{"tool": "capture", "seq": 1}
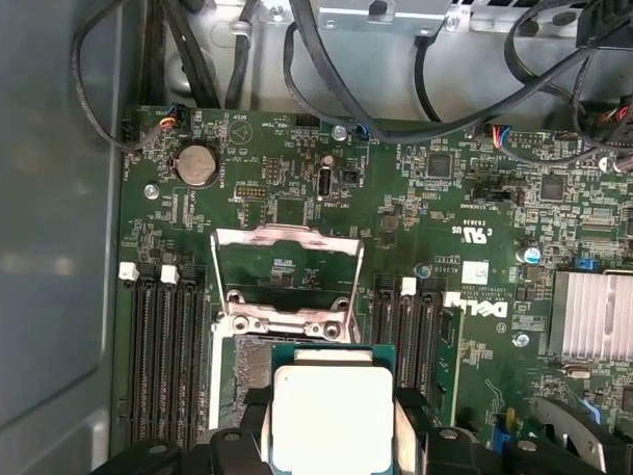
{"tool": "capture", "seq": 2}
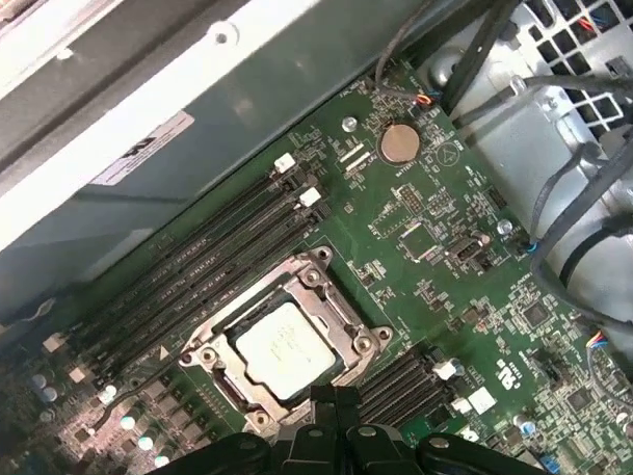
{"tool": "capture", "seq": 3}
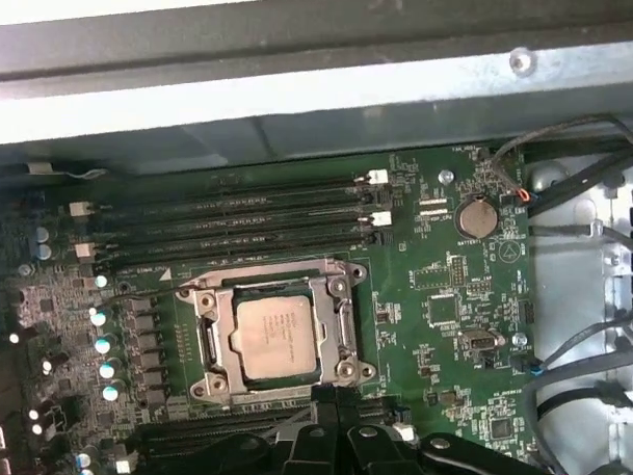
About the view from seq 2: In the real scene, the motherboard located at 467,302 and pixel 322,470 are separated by 164 mm, point to point.
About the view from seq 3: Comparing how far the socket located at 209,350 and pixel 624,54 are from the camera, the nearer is pixel 624,54.
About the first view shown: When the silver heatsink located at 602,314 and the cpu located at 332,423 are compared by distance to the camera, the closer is the cpu.
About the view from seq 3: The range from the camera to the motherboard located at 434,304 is 230 mm.
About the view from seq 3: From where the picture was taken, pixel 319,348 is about 221 mm away.
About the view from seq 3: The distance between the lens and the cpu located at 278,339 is 218 mm.
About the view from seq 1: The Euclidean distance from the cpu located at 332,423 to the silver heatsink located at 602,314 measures 152 mm.
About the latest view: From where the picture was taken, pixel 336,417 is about 125 mm away.
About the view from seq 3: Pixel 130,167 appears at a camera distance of 209 mm.
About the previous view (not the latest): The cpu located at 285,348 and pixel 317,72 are 138 mm apart.
